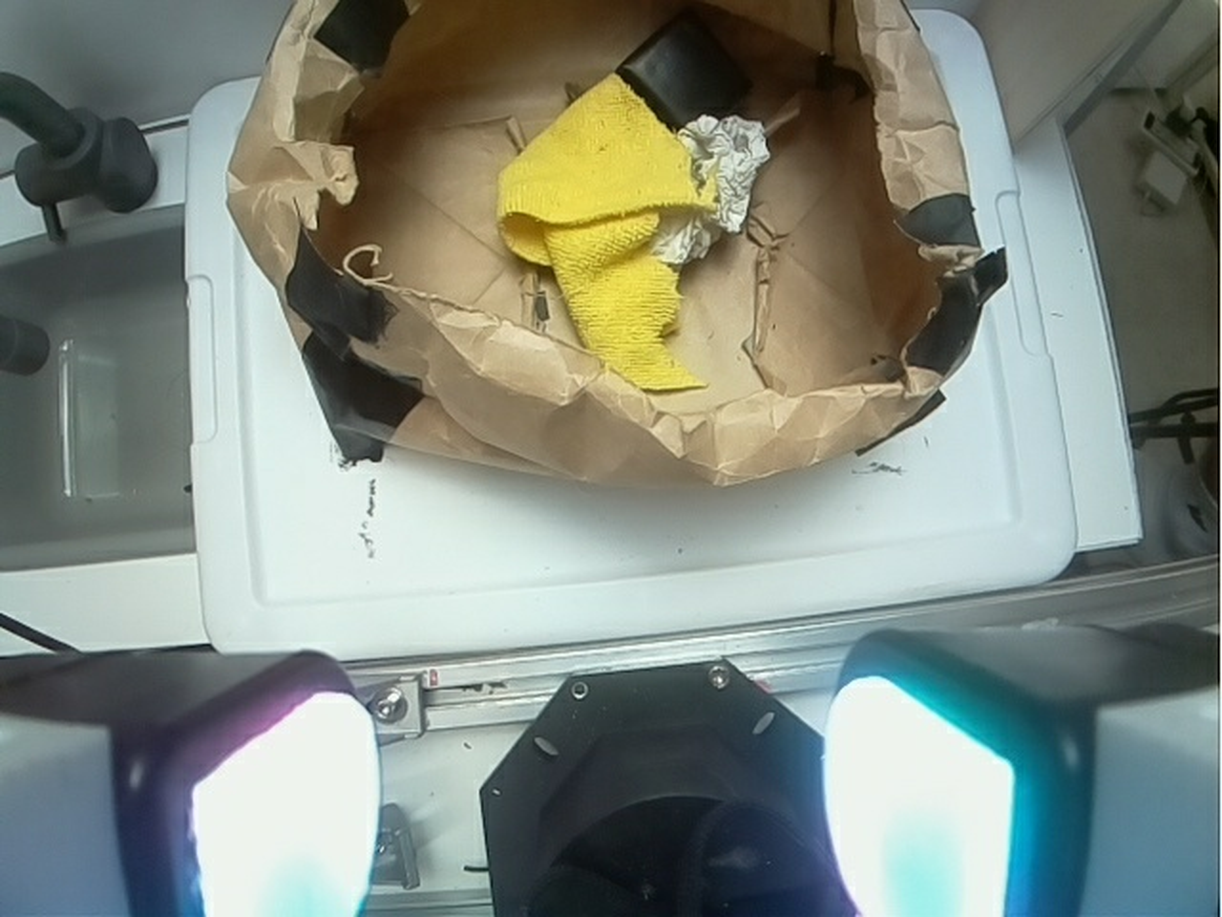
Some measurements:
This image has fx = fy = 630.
Is the glossy black box more than 7 cm in width? Reply YES or NO.
NO
Camera distance of the white lid? I need it in centimetres.
roughly 30.7 cm
Who's closer to the camera, the brown paper bag basin or the off-white rag?
the brown paper bag basin
